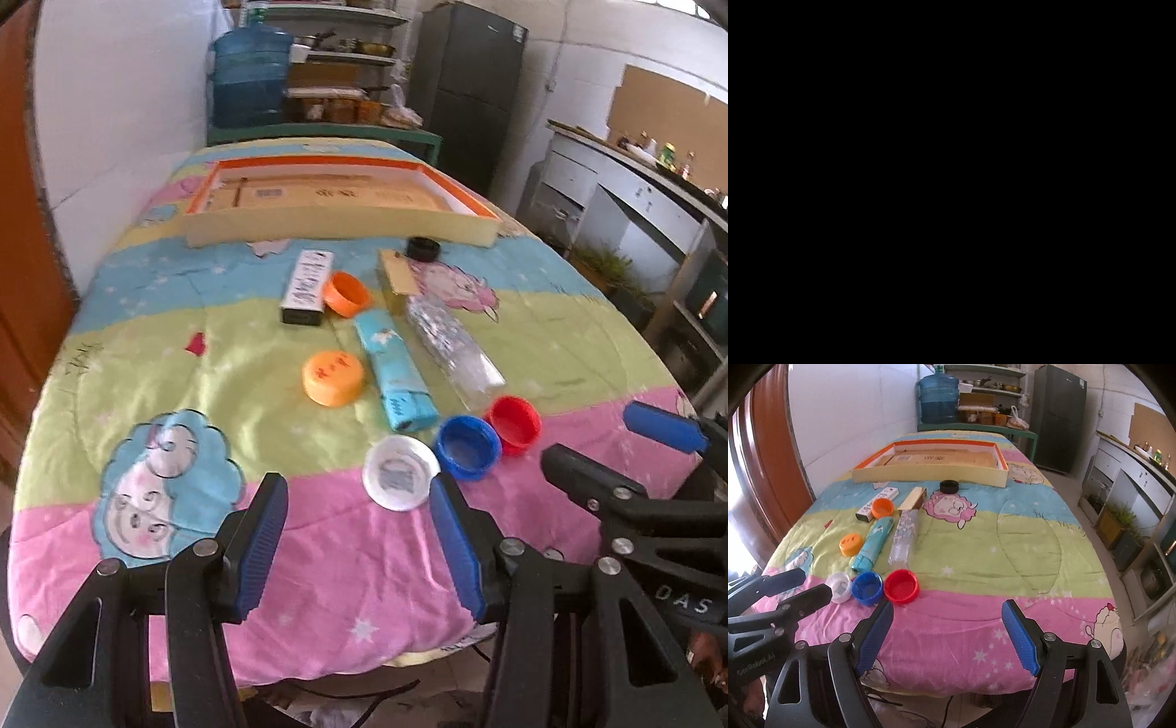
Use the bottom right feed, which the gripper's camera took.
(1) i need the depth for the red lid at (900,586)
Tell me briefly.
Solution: The depth is 15.0 cm.
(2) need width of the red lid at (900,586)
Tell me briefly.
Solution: Close to 3.1 cm.
